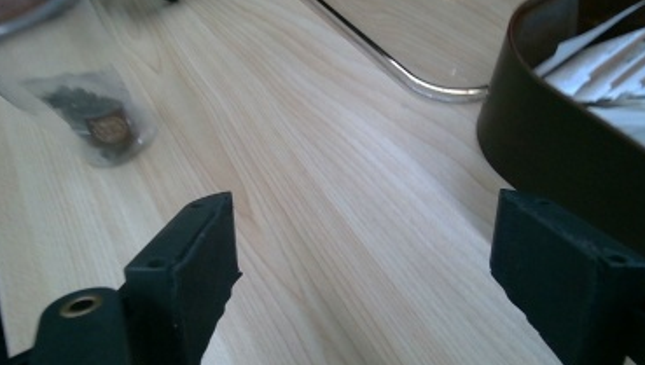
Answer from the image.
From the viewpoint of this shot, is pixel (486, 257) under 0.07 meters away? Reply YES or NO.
NO.

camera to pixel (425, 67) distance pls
0.244 meters.

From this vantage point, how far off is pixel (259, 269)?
0.180 meters.

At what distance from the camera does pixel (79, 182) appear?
0.221 meters.

